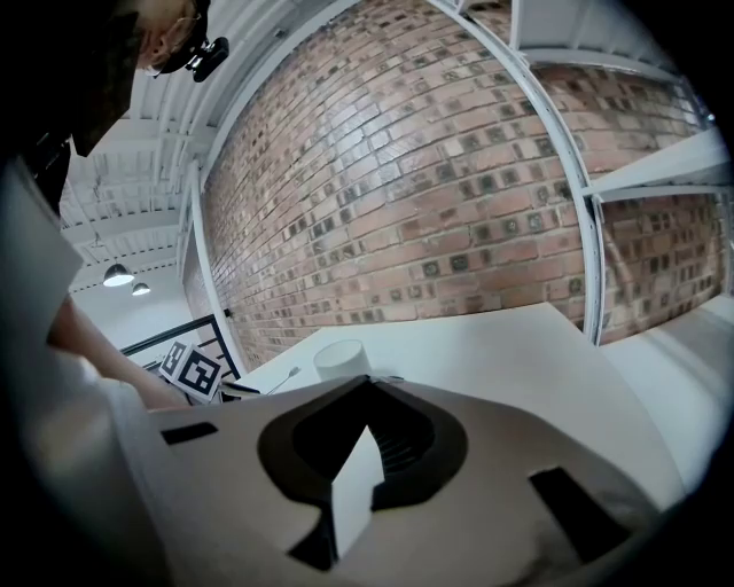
Estimate depth: the point at x=231, y=276.
1.230 metres

Please report the distance between the lens and the point at x=312, y=355.
0.488 metres

Work out how far the point at x=510, y=323 is from the camera's viewpoint.
0.325 metres

How far away does the point at x=473, y=209 sit from the point where this was shot?
0.379 metres

Which is further off, the point at x=454, y=321 or the point at x=485, y=226?
The point at x=454, y=321

How much distance separates the camera from the point at x=345, y=283?
0.637 metres

